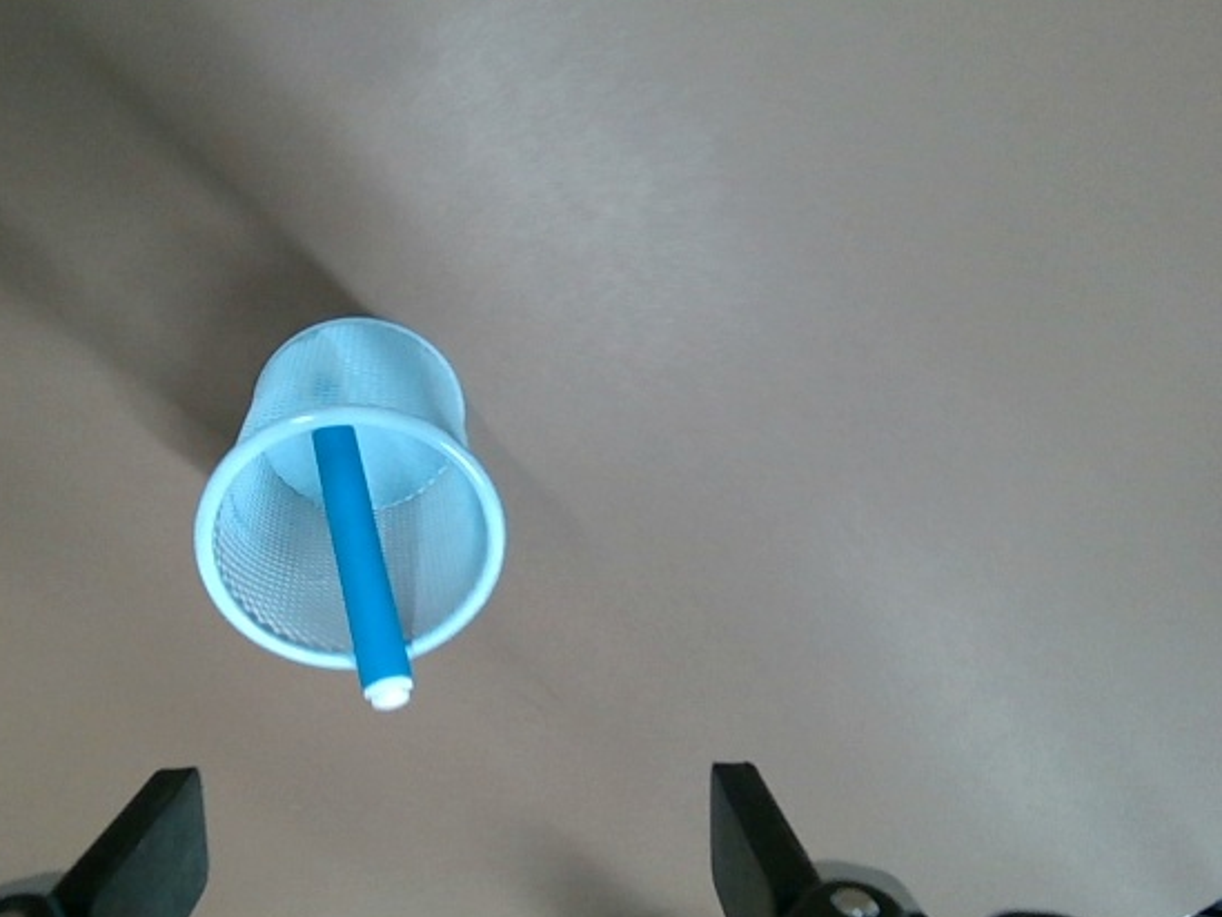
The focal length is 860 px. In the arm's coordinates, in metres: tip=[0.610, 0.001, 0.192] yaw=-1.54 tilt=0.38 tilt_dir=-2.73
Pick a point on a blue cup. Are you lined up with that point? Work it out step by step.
Blue cup: at (444, 568)
Where the gripper would land: (406, 404)
Offset right in the picture ≈ 0.007 m
Offset up in the picture ≈ -0.031 m
Picture right, in the arm's axes = (cos(yaw), sin(yaw)) = (cos(-1.54), sin(-1.54)) = (0.031, -1.000)
Picture up, in the arm's axes = (-sin(yaw), cos(yaw)) = (1.000, 0.031)
Move = offset right · picture right + offset up · picture up = 0.007 · (0.031, -1.000) + (-0.031) · (1.000, 0.031) = (-0.031, -0.008) m
Goal = tip + move = (0.610, 0.001) + (-0.031, -0.008) = (0.579, -0.007) m
Distance to move = √((-0.031)² + (-0.008)²) = 0.032 m
Lined up (within 0.02 m)? 0.032 ≥ 0.02, so no
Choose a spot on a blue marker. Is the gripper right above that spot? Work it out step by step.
Blue marker: at (359, 568)
Where the gripper would land: (406, 404)
Offset right in the picture ≈ -0.020 m
Offset up in the picture ≈ -0.019 m
Picture right, in the arm's axes = (cos(yaw), sin(yaw)) = (cos(-1.54), sin(-1.54)) = (0.031, -1.000)
Picture up, in the arm's axes = (-sin(yaw), cos(yaw)) = (1.000, 0.031)
Move = offset right · picture right + offset up · picture up = -0.020 · (0.031, -1.000) + (-0.019) · (1.000, 0.031) = (-0.020, 0.019) m
Goal = tip + move = (0.610, 0.001) + (-0.020, 0.019) = (0.590, 0.020) m
Distance to move = √((-0.020)² + 0.019²) = 0.028 m
Lined up (within 0.02 m)? 0.028 ≥ 0.02, so no
